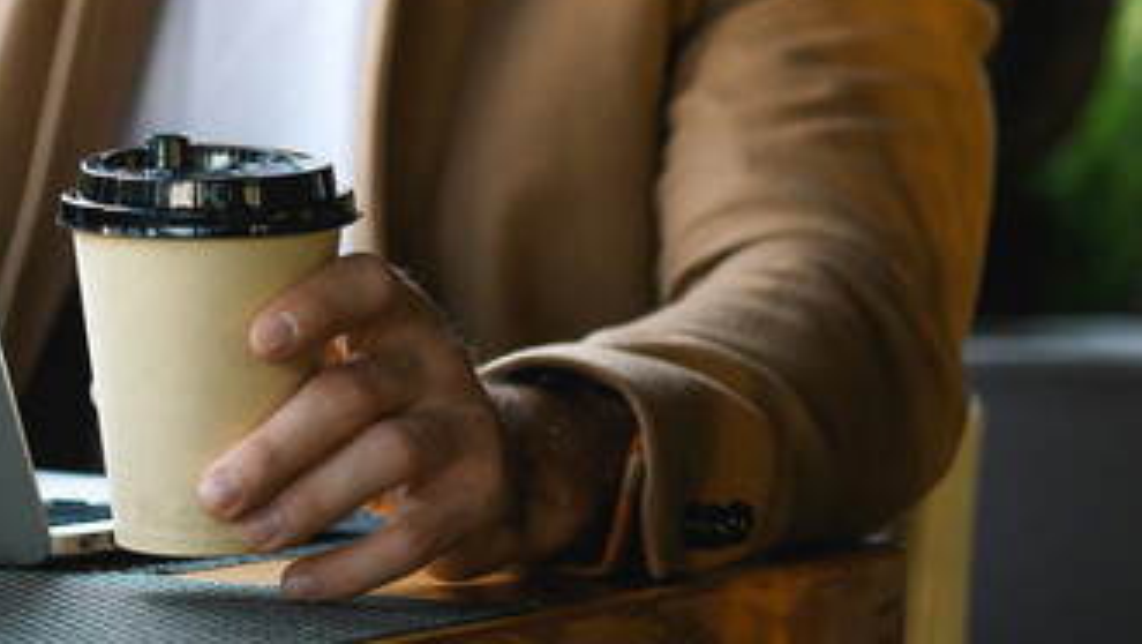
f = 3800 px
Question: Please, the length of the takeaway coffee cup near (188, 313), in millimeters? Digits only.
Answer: 124

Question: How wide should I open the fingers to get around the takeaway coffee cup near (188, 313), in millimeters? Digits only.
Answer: 74

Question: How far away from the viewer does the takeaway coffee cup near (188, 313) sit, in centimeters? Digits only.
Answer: 114.4

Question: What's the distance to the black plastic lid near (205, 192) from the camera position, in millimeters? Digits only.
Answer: 1131

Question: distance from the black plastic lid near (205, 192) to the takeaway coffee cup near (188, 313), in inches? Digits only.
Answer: 1.5

